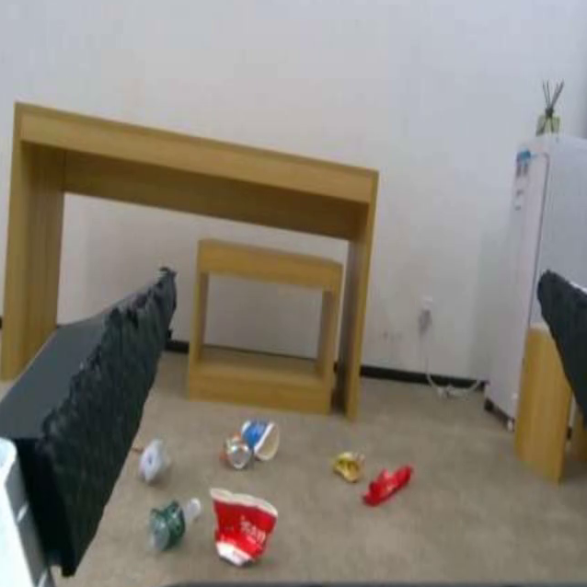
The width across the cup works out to 0.126m.
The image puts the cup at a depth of 0.946m.
